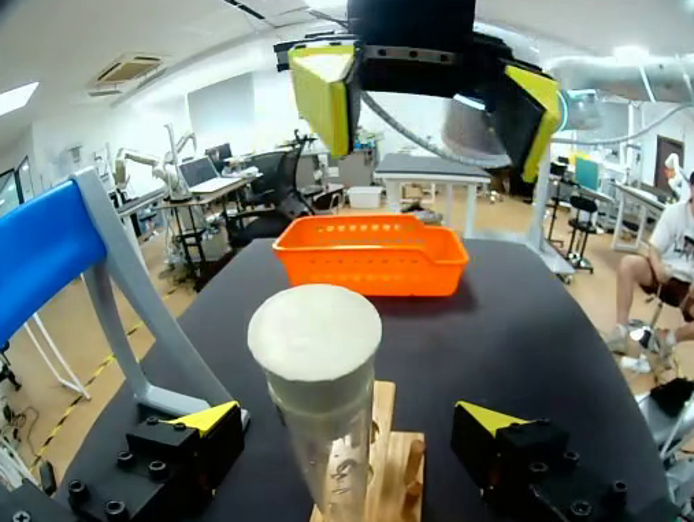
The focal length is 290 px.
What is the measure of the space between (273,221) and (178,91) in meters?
5.028

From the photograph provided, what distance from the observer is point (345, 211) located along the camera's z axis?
11.793ft

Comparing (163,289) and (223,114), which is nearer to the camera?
(163,289)

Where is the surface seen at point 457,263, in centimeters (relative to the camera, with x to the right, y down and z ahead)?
(15.6, 0.1, 39.0)

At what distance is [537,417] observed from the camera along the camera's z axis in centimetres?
22.3

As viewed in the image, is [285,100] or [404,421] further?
[285,100]

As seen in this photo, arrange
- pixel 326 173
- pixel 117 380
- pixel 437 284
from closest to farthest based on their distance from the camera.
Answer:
pixel 437 284
pixel 117 380
pixel 326 173

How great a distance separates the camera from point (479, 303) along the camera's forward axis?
0.415 metres

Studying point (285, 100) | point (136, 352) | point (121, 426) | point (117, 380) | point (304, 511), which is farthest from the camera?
point (285, 100)

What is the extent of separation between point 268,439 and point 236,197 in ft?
9.612

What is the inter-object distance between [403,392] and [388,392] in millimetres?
110

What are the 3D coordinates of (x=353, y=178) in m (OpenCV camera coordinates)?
(0.091, -1.100, 3.778)

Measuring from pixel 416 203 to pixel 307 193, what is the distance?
102.9 cm

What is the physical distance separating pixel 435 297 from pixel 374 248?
130mm

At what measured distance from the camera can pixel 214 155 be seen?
484.6 cm

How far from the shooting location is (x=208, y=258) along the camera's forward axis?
7.847 ft

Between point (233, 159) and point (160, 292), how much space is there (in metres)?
3.451

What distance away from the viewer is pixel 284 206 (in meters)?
1.688

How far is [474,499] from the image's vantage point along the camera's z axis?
0.529 feet

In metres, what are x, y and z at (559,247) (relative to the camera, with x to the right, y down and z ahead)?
(2.203, -0.223, 2.451)

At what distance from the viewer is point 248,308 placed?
17.41 inches

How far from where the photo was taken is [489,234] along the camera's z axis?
7.993 feet

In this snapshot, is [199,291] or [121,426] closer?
[121,426]
